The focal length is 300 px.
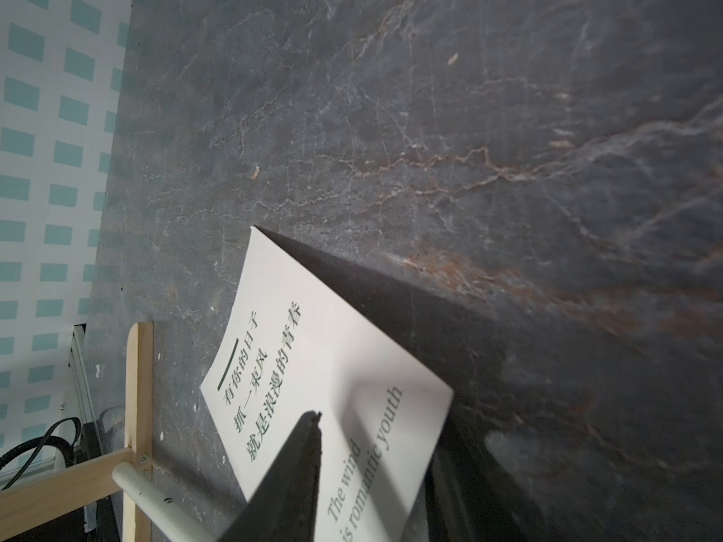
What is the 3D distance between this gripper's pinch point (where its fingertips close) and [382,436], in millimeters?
4

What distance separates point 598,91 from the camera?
7.4cm

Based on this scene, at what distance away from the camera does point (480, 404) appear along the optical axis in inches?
3.57

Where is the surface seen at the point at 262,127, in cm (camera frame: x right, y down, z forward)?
(-5.7, -7.8, 17.5)

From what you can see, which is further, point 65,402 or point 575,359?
point 65,402

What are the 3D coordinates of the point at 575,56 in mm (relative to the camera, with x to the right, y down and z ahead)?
(56, -53, 77)

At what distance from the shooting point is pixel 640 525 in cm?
6.7

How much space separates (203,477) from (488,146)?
245 millimetres

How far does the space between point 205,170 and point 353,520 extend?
0.22 m

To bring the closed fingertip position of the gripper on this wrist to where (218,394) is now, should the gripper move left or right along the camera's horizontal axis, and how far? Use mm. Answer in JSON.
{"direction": "left", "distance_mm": 88}

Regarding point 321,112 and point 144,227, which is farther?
point 144,227

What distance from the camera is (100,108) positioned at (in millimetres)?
468

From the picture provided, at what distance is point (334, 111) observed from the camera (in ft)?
0.45

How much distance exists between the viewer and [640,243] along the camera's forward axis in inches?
2.68

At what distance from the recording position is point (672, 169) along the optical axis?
65mm

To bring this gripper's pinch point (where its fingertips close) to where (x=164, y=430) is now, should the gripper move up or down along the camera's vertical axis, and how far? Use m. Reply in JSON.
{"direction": "down", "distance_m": 0.073}

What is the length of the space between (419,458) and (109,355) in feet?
1.46

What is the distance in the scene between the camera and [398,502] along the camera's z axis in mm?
88

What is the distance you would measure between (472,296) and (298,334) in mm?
75

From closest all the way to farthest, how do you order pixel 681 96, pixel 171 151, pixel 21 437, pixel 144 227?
pixel 681 96, pixel 171 151, pixel 144 227, pixel 21 437

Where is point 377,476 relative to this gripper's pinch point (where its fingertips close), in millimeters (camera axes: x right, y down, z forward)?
(2, 10, -3)

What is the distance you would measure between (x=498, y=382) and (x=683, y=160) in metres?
0.07

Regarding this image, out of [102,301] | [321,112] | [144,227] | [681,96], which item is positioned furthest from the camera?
[102,301]

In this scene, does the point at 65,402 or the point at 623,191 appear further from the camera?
the point at 65,402

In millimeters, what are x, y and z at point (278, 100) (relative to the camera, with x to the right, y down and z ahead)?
(-45, -88, 165)

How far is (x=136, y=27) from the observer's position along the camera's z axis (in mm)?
371
